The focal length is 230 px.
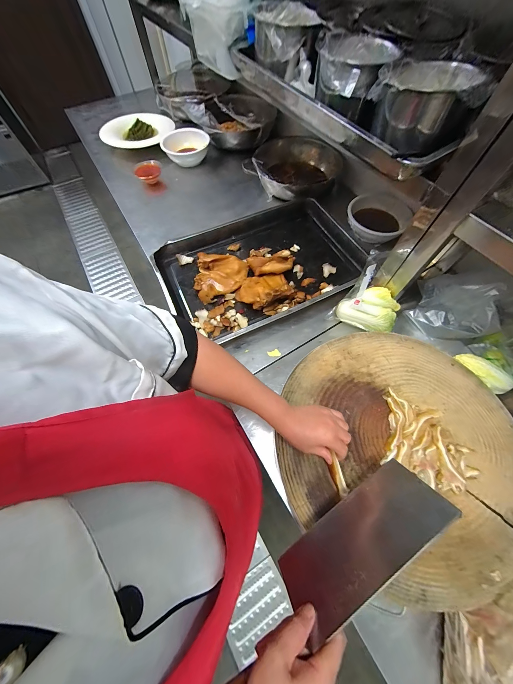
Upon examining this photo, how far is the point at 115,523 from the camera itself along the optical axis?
0.496 feet

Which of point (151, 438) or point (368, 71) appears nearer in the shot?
point (151, 438)

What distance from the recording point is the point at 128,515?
155mm

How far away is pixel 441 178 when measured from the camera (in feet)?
1.664

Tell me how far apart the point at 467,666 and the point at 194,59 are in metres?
2.223

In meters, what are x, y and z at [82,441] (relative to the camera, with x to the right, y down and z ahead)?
(-0.108, 0.062, 0.144)

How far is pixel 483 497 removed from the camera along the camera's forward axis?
40.8 centimetres

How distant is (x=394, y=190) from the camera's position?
2.479 feet

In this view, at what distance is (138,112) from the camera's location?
1.172 m

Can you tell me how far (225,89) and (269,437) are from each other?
1513 mm

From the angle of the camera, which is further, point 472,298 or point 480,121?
point 472,298

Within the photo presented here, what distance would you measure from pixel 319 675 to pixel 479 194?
65.7 cm

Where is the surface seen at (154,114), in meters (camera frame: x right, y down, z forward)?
(-0.519, -1.159, 1.179)

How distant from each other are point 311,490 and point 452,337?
53.0 cm

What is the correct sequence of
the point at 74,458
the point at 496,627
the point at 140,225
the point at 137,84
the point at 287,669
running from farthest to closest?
the point at 137,84 > the point at 140,225 > the point at 496,627 > the point at 287,669 > the point at 74,458

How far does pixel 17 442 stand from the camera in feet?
0.392

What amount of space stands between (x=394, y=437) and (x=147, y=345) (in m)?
0.458

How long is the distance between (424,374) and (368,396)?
0.136 meters

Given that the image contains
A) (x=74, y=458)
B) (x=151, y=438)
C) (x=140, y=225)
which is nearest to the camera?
(x=74, y=458)

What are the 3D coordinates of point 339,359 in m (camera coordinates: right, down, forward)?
(0.185, 0.040, 0.516)

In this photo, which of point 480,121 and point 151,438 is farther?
point 480,121

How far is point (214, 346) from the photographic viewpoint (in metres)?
0.360

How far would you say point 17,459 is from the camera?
0.117 meters
